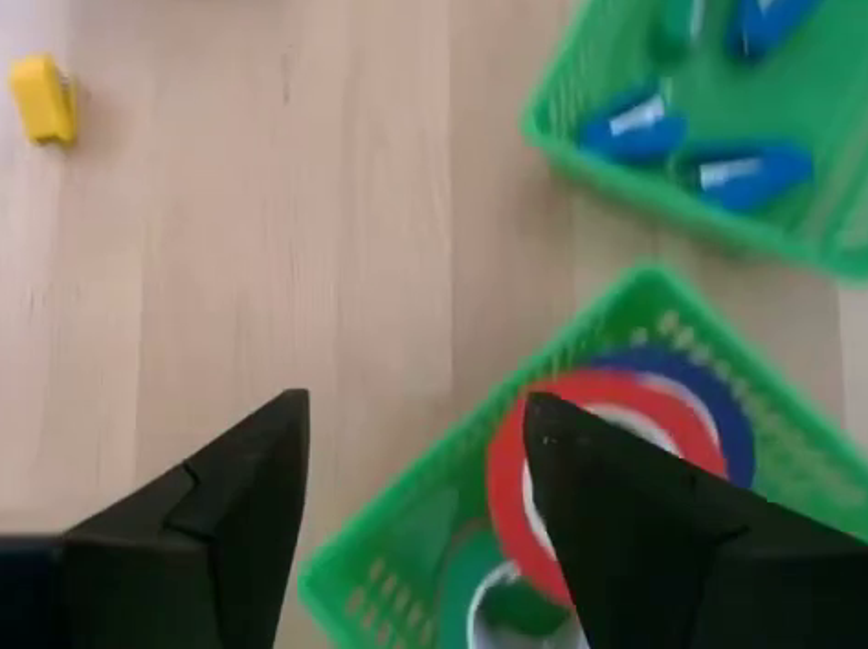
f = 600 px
To move the red tape roll located at (610, 393) farther from the frame's centre, would a right or left pan of the camera help?
=> left
Which way would a fan aimed from the red tape roll located at (610, 393) at the small yellow stapler located at (43, 90) push the air, right or left as seen by the camera?
=> left
With focus locked on the small yellow stapler located at (43, 90), does the red tape roll located at (610, 393) sit behind the focus or in front of the focus?
=> in front of the focus
If a waterline drawn on the image rose steadily from its bottom edge, which of the small yellow stapler located at (43, 90) or the red tape roll located at (610, 393) would it reach first?
=> the red tape roll
Pushing it away from the image centre, which direction does the small yellow stapler located at (43, 90) go: right or left?
=> left
Suppose the wrist-camera picture is spun 180 degrees. Of the red tape roll located at (610, 393) or the small yellow stapler located at (43, 90), which ends up closer to the image's top?
=> the red tape roll
